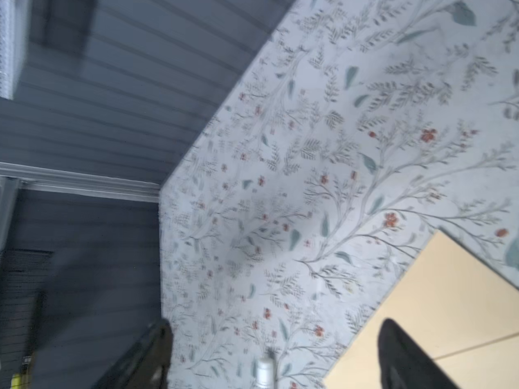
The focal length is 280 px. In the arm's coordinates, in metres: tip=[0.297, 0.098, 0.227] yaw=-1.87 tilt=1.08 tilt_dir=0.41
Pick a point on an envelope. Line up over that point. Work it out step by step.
Envelope: pixel (493, 340)
Spot straight below the gripper: (475, 287)
Error right in the picture: about 0.005 m
Error up in the picture: about -0.037 m
Picture right, in the arm's axes = (cos(yaw), sin(yaw)) = (cos(-1.87), sin(-1.87)) = (-0.295, -0.956)
Picture up, in the arm's axes = (-sin(yaw), cos(yaw)) = (0.956, -0.295)
Move = error right * picture right + error up * picture up = 0.005 * (-0.295, -0.956) + (-0.037) * (0.956, -0.295) = (-0.037, 0.006) m
Goal = tip + move = (0.297, 0.098) + (-0.037, 0.006) = (0.260, 0.104) m
Distance to move = sqrt((-0.037)^2 + 0.006^2) = 0.037 m
Lined up already (within 0.02 m)? 0.037 >= 0.02, so no
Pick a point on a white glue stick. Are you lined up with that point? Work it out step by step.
White glue stick: pixel (266, 381)
Spot straight below the gripper: (475, 287)
Error right in the picture: about -0.282 m
Error up in the picture: about -0.140 m
Picture right, in the arm's axes = (cos(yaw), sin(yaw)) = (cos(-1.87), sin(-1.87)) = (-0.295, -0.956)
Picture up, in the arm's axes = (-sin(yaw), cos(yaw)) = (0.956, -0.295)
Move = error right * picture right + error up * picture up = -0.282 * (-0.295, -0.956) + (-0.140) * (0.956, -0.295) = (-0.051, 0.311) m
Goal = tip + move = (0.297, 0.098) + (-0.051, 0.311) = (0.246, 0.409) m
Distance to move = sqrt((-0.051)^2 + 0.311^2) = 0.315 m
Lined up (within 0.02 m)? 0.315 >= 0.02, so no
